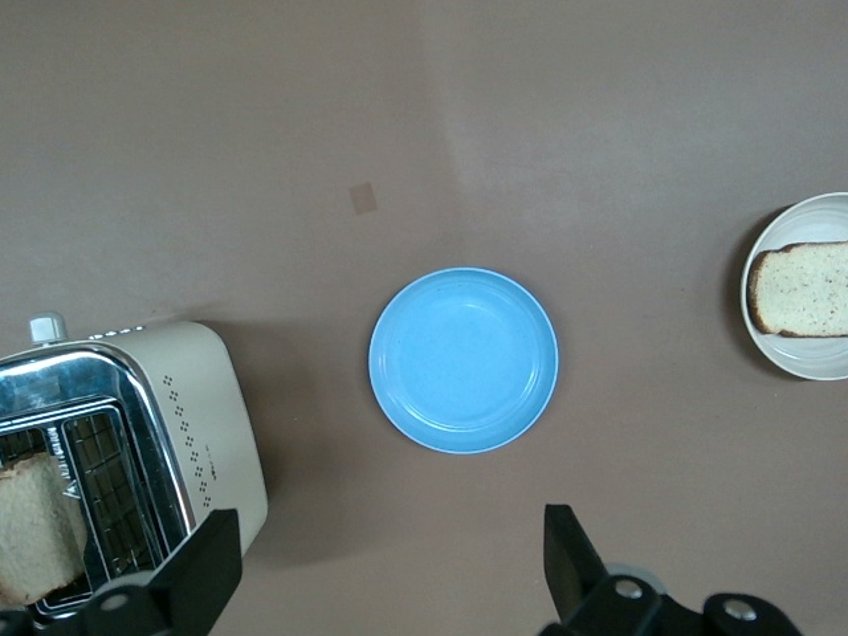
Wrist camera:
Input: In an unaltered print of this photo, which half, right or left, should you tell a friend to check for the toaster?
Output: left
Input: Pushing the toaster from its left side in the image, would it travel toward the edge or the middle of the photo?
Output: the middle
